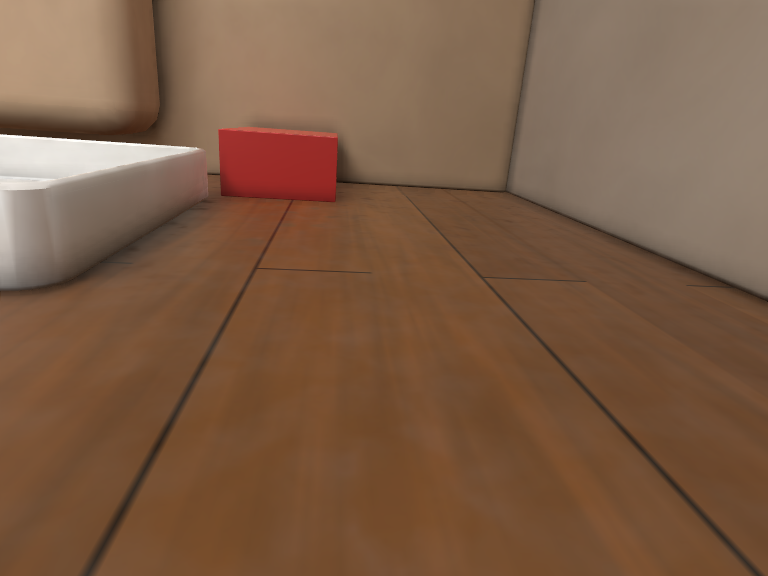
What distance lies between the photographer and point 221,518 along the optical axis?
21.5cm

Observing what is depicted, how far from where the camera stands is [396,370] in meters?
0.357

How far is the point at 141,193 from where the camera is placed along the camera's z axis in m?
0.648

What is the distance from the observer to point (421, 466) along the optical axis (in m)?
0.258

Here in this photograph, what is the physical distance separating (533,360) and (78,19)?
3.881ft

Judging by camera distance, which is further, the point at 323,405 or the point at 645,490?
the point at 323,405

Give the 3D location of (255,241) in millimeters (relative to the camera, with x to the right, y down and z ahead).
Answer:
(-186, -67, 690)

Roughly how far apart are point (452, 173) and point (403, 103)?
24.8 cm

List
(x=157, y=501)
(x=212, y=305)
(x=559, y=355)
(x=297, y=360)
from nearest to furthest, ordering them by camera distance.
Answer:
1. (x=157, y=501)
2. (x=297, y=360)
3. (x=559, y=355)
4. (x=212, y=305)

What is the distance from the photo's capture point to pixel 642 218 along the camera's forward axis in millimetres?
819

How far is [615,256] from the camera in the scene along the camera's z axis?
763 mm

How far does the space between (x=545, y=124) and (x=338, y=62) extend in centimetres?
57.9

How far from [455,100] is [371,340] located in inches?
44.97

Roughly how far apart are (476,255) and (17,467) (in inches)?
22.96

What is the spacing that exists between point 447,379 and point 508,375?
50 mm

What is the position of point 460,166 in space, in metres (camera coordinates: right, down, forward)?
(0.229, -0.364, 1.426)

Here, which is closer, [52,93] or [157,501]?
[157,501]

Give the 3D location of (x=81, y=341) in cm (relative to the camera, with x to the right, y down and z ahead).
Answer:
(-23.2, 4.1, 36.4)

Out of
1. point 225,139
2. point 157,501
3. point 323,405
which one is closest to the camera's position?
point 157,501

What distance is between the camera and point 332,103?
1.334m

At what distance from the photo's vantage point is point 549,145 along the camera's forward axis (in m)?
1.185

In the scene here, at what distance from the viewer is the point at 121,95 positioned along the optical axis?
1097 millimetres

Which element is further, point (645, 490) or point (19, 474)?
point (645, 490)
